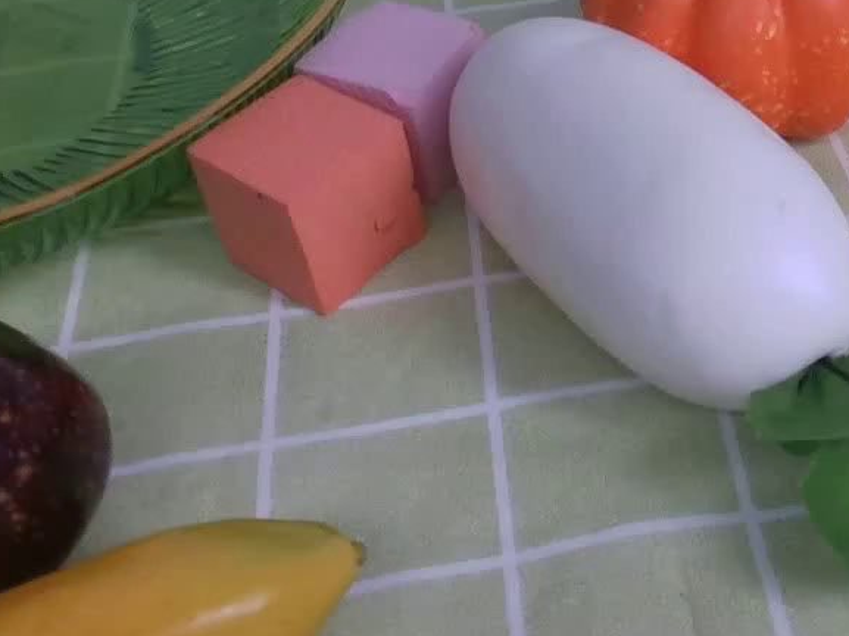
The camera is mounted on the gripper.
Q1. Width of the radish at (659, 209) please.
A1. 5.6 centimeters.

